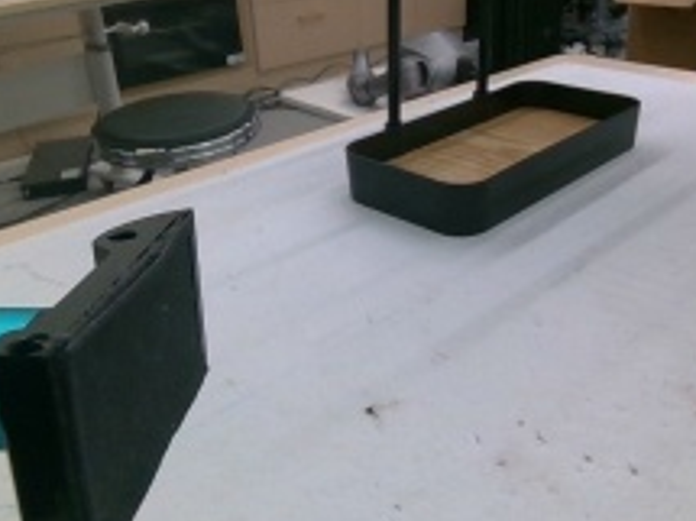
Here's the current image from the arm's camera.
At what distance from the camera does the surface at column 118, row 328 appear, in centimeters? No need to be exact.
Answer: ~7 cm.
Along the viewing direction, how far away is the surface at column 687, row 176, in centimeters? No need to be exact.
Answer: ~41 cm.
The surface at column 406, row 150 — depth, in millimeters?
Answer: ~447 mm.
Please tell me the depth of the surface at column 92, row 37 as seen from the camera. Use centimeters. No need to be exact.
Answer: ~186 cm.
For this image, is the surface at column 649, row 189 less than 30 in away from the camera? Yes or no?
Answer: Yes.
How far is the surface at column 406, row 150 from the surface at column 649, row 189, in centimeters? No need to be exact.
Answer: ~15 cm.
